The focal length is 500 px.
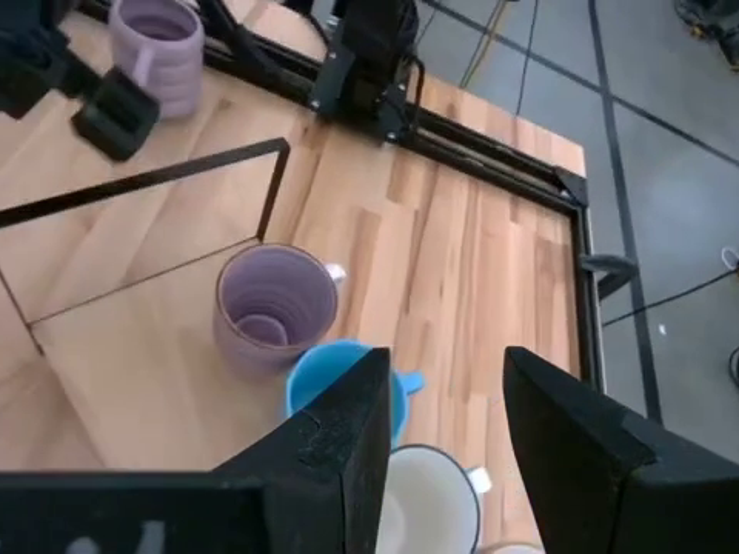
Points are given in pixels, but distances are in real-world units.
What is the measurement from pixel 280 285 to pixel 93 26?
45.8cm

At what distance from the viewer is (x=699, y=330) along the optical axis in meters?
2.08

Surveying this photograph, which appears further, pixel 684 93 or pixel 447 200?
pixel 684 93

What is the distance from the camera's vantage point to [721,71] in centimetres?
373.6

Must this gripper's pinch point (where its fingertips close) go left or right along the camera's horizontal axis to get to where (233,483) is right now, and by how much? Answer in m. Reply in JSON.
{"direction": "left", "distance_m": 0.028}

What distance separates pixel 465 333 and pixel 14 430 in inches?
17.05

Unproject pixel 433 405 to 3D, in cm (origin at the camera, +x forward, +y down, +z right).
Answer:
(52.6, 13.7, 6.9)

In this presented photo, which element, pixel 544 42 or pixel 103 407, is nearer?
pixel 103 407

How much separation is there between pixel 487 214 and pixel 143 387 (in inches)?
19.24

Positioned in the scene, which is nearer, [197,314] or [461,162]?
[197,314]

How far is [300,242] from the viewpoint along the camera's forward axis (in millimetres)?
570

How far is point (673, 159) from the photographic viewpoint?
2.77 meters

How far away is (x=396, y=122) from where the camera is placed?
0.68 meters

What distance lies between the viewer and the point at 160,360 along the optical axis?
1.360 ft

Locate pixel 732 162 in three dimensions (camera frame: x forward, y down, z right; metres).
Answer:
(3.031, -0.745, 2.351)

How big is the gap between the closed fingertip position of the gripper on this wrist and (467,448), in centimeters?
44.5

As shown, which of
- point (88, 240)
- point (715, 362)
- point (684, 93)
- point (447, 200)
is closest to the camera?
point (88, 240)

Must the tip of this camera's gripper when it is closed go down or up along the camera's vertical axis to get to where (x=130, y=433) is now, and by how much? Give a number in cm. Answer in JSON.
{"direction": "down", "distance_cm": 9.8}

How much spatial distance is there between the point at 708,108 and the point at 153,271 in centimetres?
400.5

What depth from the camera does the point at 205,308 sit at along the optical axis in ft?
1.47

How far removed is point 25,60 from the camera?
8.53 inches

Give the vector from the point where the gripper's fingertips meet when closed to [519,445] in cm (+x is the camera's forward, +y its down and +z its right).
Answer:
(-1.5, 1.3, 1.0)

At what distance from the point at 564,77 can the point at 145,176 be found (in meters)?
2.97

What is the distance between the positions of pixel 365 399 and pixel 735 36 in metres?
5.34

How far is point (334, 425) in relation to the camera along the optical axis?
69 millimetres

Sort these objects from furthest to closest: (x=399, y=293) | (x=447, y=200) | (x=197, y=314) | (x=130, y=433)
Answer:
(x=447, y=200), (x=399, y=293), (x=197, y=314), (x=130, y=433)

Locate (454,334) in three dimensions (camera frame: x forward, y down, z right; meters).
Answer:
(0.580, 0.068, 0.102)
